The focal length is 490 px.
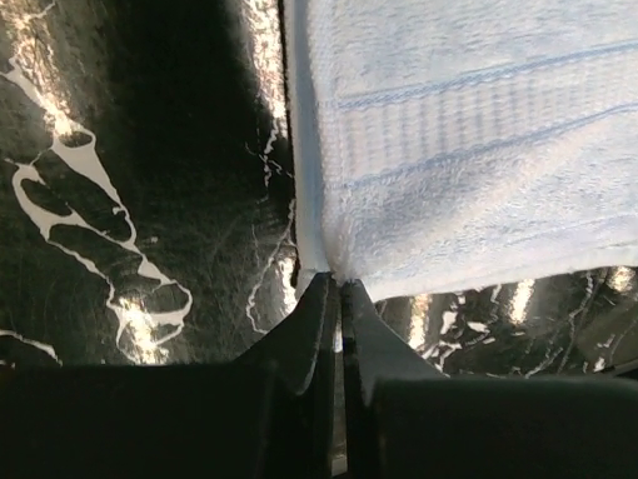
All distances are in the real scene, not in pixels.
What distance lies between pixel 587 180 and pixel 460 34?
79mm

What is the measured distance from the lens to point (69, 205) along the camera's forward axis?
138mm

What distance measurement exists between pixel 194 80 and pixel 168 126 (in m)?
0.01

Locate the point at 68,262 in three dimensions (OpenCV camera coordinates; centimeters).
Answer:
(-7.4, 0.7, 14.8)

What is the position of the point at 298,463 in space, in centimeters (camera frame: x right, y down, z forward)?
(-0.2, 2.7, 5.9)

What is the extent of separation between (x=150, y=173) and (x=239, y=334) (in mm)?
75

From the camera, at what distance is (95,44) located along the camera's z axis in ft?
0.38

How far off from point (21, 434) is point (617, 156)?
0.637 feet

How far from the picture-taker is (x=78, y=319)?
162mm

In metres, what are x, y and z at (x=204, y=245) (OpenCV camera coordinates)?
(-0.036, 0.002, 0.159)

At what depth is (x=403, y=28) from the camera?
0.424ft

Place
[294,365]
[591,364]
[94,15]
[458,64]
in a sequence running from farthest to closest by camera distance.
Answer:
[591,364] → [458,64] → [94,15] → [294,365]

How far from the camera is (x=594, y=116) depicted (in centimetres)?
15.9

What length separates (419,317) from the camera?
213mm

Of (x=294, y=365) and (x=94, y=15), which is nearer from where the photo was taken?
(x=294, y=365)

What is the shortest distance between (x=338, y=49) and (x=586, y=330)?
0.22 metres

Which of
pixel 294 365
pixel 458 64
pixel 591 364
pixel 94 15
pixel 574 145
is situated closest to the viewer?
pixel 294 365

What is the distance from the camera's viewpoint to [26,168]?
12.9 cm

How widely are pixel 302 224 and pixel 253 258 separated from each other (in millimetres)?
21

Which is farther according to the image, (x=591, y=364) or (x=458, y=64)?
(x=591, y=364)

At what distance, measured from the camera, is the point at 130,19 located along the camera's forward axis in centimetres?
11.4

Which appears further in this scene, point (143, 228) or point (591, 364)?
point (591, 364)

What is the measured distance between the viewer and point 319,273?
5.48 inches
